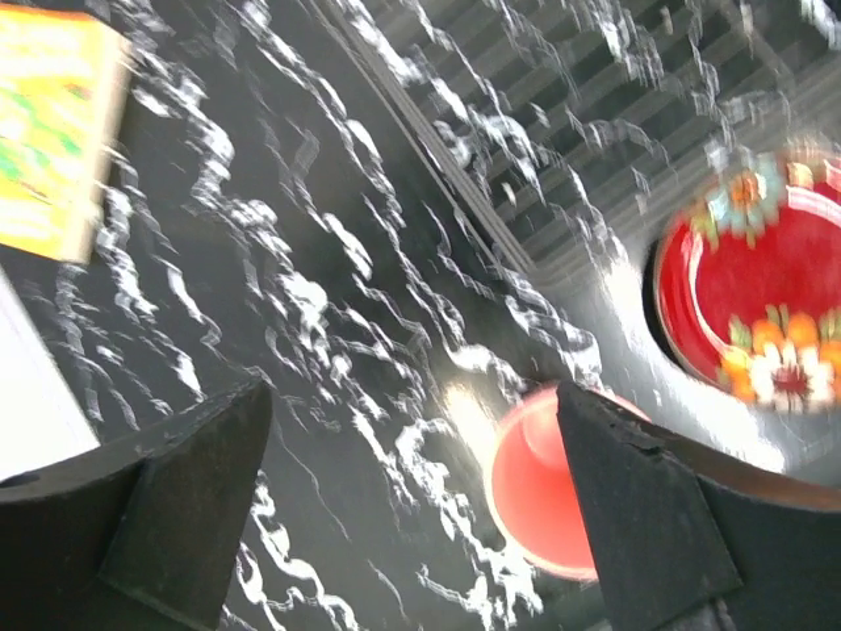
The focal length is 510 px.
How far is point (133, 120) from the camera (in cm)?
43.9
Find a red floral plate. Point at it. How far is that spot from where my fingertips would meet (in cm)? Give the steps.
Where the fingertips would meet: pixel (415, 386), depth ≈ 14.9 cm
Red floral plate: pixel (749, 259), depth ≈ 33.1 cm
Ahead = object depth − fingertip depth = 33.1 − 14.9 = 18.2 cm
Right of the fingertips ≈ 21.5 cm
Down from the fingertips ≈ -5.9 cm
Total distance = √(ahead² + right² + down²) = √(18.2² + 21.5² + (-5.9)²) = 28.8 cm
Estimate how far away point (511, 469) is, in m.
0.295
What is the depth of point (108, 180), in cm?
44.5
